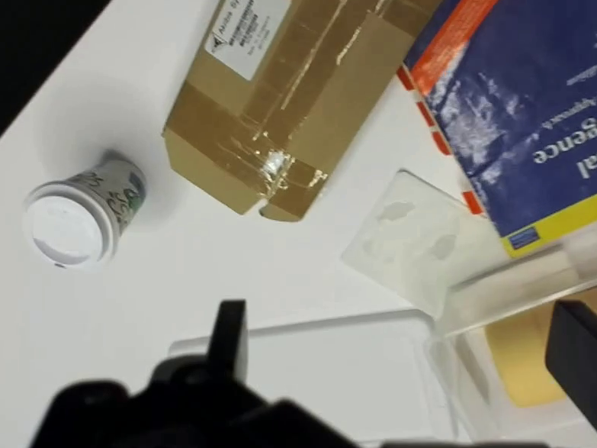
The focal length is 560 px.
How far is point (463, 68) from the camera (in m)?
0.472
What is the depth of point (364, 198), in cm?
58.9
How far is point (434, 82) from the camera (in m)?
0.480
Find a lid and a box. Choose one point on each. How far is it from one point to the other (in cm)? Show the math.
Lid: pixel (67, 226), depth ≈ 51.0 cm
Box: pixel (307, 40), depth ≈ 46.4 cm
Difference across the image ≈ 26.5 cm
Depth difference = 51.0 - 46.4 = 4.6 cm
Straight-line distance = √(difference across the image² + depth difference²) = √(26.5² + 4.6²) = 26.9 cm
